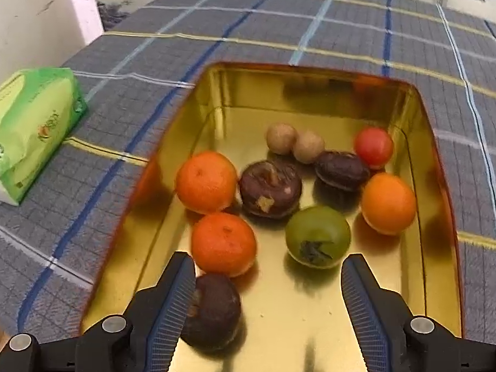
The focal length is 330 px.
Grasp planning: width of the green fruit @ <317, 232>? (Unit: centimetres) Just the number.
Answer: 3.6
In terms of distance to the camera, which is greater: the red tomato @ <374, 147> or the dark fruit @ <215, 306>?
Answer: red tomato
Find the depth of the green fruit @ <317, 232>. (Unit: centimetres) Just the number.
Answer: 17.7
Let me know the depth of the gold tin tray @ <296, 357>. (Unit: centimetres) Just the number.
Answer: 16.1
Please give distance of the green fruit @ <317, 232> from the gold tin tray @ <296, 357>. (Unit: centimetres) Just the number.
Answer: 7.0
